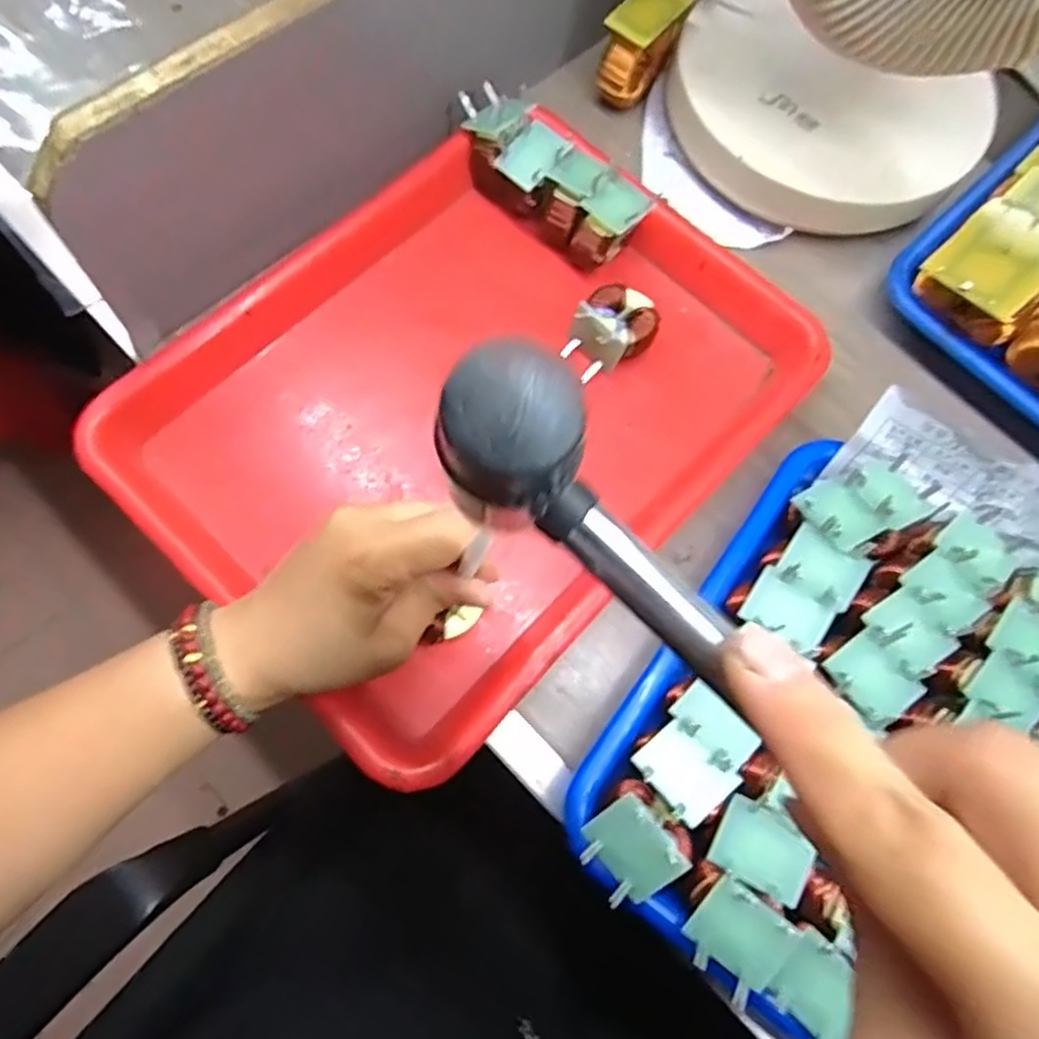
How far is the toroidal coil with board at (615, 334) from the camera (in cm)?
38.8
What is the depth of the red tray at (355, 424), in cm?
37.2
